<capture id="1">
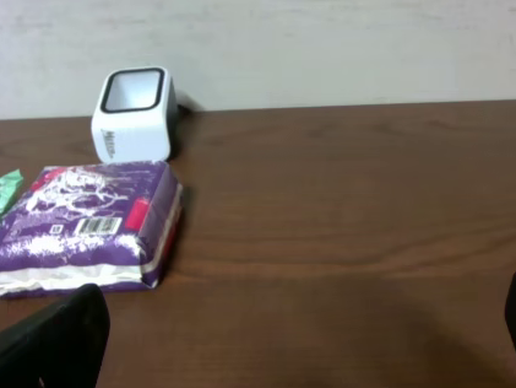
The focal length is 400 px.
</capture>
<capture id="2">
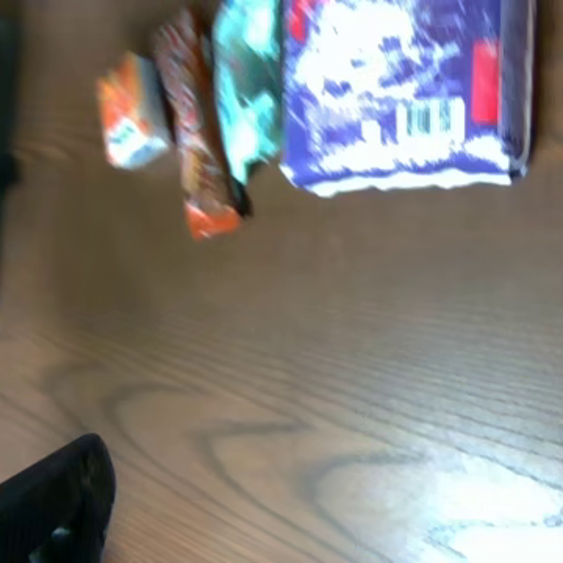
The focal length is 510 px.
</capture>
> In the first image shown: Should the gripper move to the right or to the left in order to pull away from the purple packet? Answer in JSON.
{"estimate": "right"}
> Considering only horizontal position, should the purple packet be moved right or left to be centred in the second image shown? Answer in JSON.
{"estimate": "left"}
